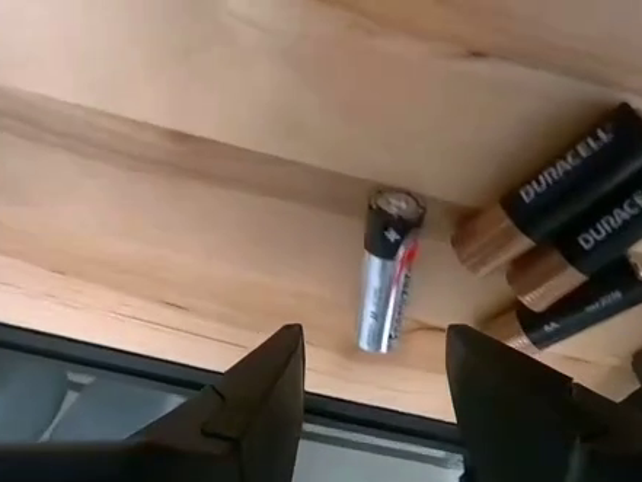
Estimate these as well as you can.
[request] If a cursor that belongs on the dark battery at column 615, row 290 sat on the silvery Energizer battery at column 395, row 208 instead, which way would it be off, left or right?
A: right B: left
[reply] B
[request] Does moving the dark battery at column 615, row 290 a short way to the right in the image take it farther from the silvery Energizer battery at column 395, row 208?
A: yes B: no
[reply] A
